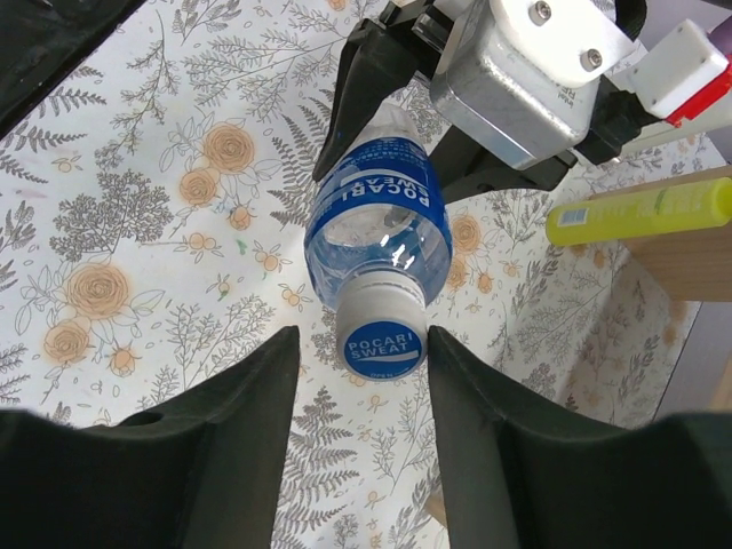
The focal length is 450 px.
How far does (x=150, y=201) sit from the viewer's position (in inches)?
13.38

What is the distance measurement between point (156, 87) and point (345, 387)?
289mm

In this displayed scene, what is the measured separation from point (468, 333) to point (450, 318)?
27mm

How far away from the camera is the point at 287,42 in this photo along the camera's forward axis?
385 millimetres

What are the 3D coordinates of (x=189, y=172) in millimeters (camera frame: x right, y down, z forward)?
(-139, -84, 351)

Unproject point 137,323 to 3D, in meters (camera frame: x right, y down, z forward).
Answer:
(-0.172, 0.033, 0.335)

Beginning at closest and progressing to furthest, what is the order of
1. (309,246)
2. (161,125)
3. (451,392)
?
(451,392), (309,246), (161,125)

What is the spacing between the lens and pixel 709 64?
108 millimetres

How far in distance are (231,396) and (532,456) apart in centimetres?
5.7

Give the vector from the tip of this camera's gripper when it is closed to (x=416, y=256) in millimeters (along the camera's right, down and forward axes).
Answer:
(20, -28, 18)

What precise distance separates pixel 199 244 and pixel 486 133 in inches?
10.97

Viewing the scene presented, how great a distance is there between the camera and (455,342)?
0.417 ft

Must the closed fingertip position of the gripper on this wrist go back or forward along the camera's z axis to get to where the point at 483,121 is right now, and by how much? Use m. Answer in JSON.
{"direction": "back", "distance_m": 0.022}

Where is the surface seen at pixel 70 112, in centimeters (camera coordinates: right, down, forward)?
(-21.3, -12.0, 31.9)

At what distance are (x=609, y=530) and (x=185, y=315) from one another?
34.7 cm

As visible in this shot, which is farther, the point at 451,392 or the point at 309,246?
the point at 309,246

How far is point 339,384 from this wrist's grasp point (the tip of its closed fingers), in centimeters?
26.2

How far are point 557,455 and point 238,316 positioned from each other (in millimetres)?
342

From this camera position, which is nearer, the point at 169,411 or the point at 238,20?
the point at 169,411

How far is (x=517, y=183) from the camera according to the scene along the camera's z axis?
0.211 metres

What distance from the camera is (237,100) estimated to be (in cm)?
36.7

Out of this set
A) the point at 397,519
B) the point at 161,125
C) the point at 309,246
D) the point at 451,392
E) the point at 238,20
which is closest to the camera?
the point at 451,392

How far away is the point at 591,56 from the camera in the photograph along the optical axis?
0.121 meters

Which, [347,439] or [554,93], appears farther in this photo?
[347,439]

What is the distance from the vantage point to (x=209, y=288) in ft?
1.170

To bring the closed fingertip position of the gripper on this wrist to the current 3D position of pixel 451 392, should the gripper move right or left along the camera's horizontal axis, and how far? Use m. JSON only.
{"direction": "right", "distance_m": 0.021}

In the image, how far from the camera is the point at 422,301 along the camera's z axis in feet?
0.489
